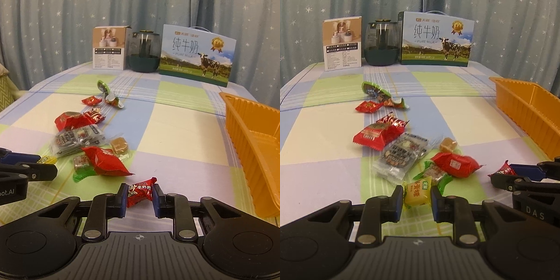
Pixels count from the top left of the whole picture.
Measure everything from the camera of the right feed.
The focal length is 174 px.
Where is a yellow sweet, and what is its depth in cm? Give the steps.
Position in the image: (416, 192)
Opposite edges: (418, 180), (418, 206)
Size in the image = 206 - 180 = 26 px
Actual size: about 2.4 cm
Distance = focal length * actual size / size in the image = 174 * 2.4 / 26 = 16.1 cm
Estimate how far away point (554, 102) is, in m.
0.367
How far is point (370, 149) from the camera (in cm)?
24.7
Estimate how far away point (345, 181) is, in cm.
20.2
